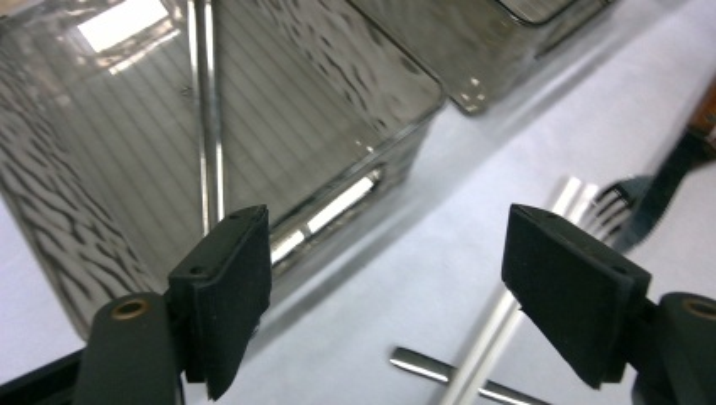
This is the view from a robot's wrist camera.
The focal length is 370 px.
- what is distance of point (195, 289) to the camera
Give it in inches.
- 2.5 in
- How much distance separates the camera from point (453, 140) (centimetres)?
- 22.6 cm
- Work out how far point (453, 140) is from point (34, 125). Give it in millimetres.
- 232 mm
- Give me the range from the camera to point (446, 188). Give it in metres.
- 0.215 m
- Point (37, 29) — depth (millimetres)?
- 240 mm
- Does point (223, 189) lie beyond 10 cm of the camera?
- yes
